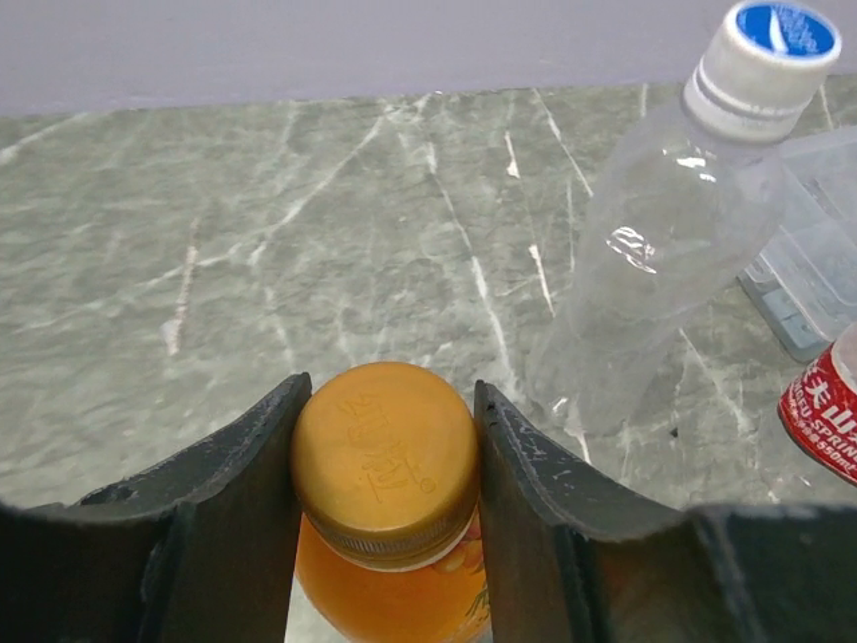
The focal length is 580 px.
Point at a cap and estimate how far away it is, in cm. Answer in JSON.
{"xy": [384, 438], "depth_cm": 11.6}
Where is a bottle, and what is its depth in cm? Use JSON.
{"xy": [683, 208], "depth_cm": 18.1}
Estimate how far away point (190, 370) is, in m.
0.329
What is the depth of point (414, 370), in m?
0.127
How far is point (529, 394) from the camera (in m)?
0.321
